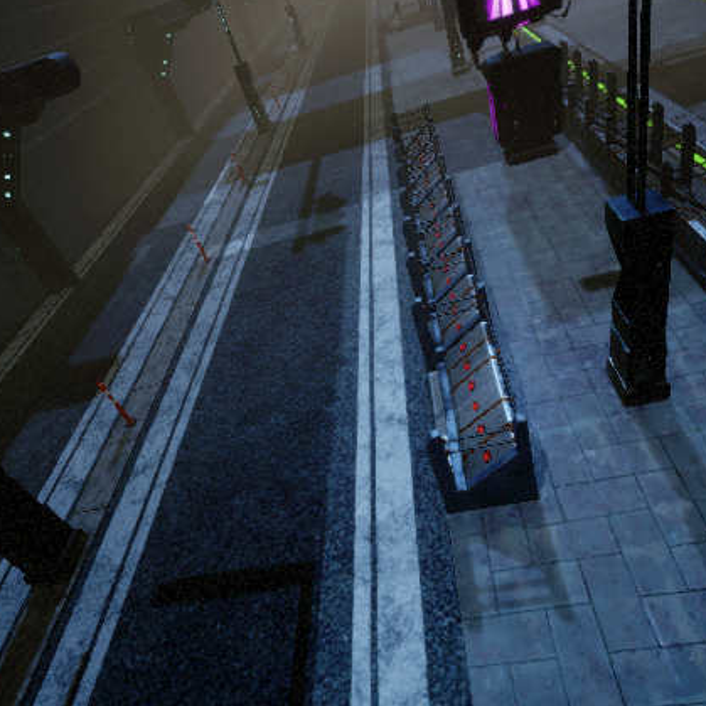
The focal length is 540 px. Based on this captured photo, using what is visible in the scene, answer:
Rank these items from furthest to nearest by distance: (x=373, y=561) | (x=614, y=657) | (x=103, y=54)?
(x=103, y=54), (x=373, y=561), (x=614, y=657)

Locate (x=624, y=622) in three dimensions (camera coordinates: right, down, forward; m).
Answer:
(2.38, 2.34, 4.77)

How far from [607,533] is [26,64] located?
12.9m

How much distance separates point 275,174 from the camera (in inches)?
649

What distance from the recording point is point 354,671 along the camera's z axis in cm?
517

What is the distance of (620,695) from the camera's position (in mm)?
4416

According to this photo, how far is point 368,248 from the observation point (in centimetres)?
1120

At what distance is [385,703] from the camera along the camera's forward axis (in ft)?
16.1

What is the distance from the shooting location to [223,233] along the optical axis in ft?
46.1

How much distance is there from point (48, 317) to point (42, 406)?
12.8ft

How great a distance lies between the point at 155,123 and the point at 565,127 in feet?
55.7

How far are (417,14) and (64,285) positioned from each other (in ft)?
89.3

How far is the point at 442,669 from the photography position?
16.3 ft

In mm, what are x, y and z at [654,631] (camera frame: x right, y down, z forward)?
(2582, 2363, 4661)

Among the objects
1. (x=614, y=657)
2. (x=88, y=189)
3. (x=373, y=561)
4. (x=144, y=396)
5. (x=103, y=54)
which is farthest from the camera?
(x=103, y=54)

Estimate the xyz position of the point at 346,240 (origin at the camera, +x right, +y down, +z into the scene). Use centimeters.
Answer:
(-14, -251, 1178)

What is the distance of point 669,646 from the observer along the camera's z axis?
4.55 meters

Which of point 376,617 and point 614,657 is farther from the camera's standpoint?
point 376,617

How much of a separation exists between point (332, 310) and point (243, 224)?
222 inches

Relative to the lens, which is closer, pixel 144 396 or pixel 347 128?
pixel 144 396

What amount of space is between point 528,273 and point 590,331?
179 centimetres

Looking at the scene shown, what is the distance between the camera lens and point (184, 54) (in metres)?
26.0

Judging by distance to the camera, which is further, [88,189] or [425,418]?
[88,189]
